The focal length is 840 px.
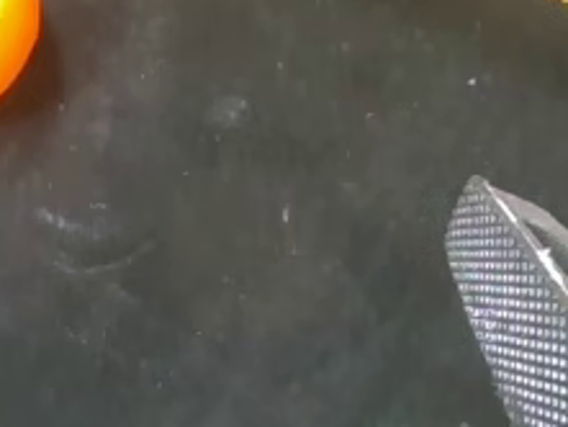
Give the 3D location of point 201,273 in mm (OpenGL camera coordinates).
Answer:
(-26, -19, -266)

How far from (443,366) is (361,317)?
2.7cm

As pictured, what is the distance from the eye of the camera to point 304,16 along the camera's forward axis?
0.288 m

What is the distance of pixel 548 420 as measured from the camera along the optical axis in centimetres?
10.9

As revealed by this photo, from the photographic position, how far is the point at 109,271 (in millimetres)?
264

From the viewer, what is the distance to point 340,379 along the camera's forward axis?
262 millimetres

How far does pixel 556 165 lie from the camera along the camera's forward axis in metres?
0.282

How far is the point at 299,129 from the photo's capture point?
0.279 m

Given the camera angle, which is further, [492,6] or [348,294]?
[492,6]

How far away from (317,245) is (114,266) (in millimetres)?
64

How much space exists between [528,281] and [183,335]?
0.529 feet

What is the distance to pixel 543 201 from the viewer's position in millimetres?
279

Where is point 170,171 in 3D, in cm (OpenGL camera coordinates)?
(-3.7, 1.4, -27.3)

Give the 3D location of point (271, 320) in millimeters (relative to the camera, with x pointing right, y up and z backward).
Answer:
(-5, -33, -264)

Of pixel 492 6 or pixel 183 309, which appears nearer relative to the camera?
pixel 183 309

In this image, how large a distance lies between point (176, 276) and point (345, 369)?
5.9 cm

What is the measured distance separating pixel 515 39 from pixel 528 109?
2.3cm

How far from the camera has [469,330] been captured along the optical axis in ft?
0.878

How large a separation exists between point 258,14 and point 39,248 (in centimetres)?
10.7

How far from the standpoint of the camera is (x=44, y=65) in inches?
10.98
